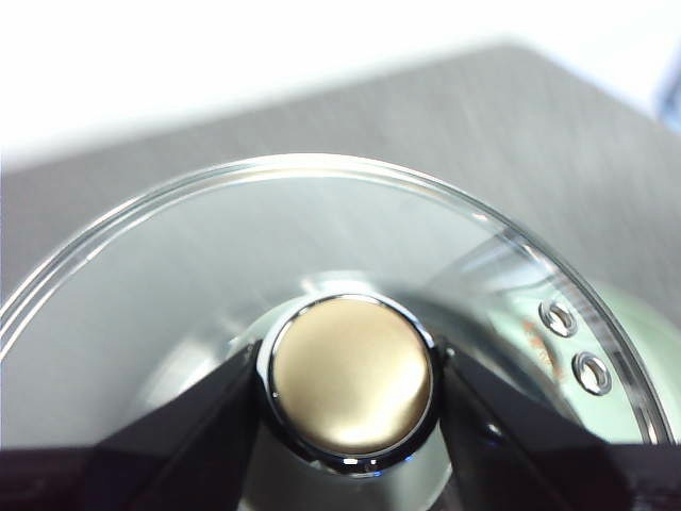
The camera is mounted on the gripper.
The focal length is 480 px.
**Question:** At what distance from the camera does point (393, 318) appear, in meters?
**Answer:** It's about 0.115 m away.

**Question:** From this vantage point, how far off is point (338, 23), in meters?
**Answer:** I'd estimate 0.726 m.

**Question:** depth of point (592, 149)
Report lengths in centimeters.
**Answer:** Point (592, 149) sits about 71.2 cm away.

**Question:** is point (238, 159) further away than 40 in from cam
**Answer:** nope

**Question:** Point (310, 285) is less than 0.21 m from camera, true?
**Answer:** nope

